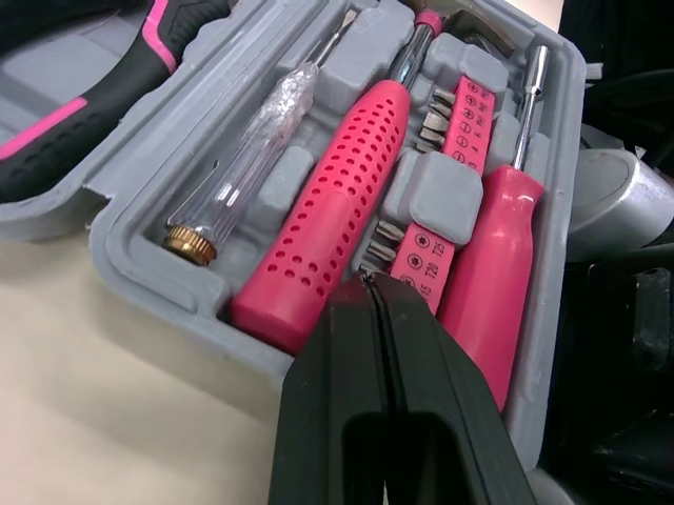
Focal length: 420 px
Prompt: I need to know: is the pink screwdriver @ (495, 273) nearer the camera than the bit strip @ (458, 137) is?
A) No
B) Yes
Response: B) Yes

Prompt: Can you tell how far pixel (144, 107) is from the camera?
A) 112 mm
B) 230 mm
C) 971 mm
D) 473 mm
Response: A) 112 mm

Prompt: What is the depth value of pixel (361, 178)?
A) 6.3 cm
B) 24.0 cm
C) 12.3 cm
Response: C) 12.3 cm

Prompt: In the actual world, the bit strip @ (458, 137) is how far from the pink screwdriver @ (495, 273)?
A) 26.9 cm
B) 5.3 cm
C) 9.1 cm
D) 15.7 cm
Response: B) 5.3 cm

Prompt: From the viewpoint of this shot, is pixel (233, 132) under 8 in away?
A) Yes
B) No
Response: A) Yes

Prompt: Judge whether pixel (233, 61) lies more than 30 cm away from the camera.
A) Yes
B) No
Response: B) No

